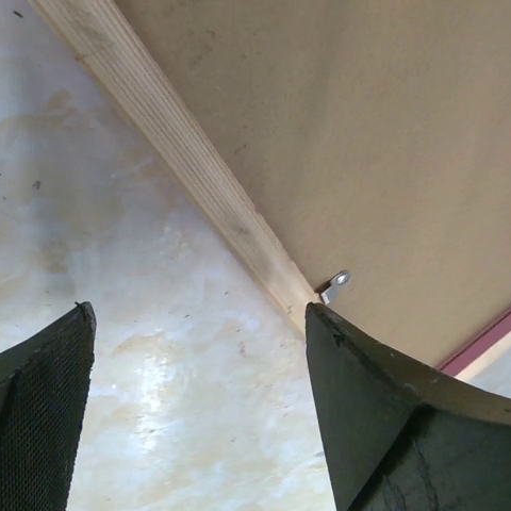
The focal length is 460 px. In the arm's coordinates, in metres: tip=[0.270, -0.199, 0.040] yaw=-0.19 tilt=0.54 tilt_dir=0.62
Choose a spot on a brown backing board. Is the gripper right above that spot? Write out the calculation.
Brown backing board: pixel (424, 127)
Where the gripper would land: (174, 276)
Error right in the image: about 0.098 m
Error up in the image: about 0.049 m
Image right, in the arm's axes = (cos(yaw), sin(yaw)) = (cos(-0.19), sin(-0.19)) = (0.982, -0.189)
Image up, in the arm's axes = (-sin(yaw), cos(yaw)) = (0.189, 0.982)
Move = error right * image right + error up * image up = 0.098 * (0.982, -0.189) + 0.049 * (0.189, 0.982) = (0.105, 0.030) m
New position = tip + move = (0.270, -0.199) + (0.105, 0.030) = (0.375, -0.169) m
Distance to move = sqrt(0.105^2 + 0.030^2) = 0.109 m
Lined up (within 0.02 m)? 0.109 >= 0.02, so no
